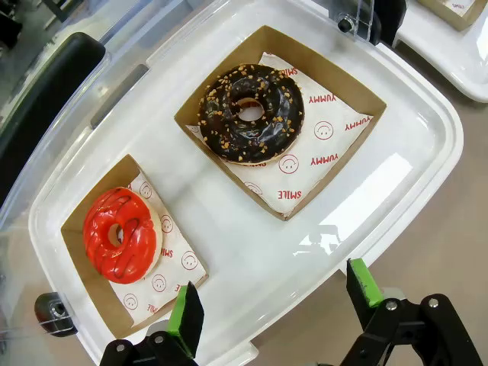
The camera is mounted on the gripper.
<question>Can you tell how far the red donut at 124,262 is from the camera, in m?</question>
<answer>0.239 m</answer>
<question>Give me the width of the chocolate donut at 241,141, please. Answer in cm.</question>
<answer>9.1 cm</answer>
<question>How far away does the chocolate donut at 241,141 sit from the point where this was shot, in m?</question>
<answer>0.224 m</answer>
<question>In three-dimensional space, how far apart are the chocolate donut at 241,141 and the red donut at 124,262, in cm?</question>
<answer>15.6 cm</answer>
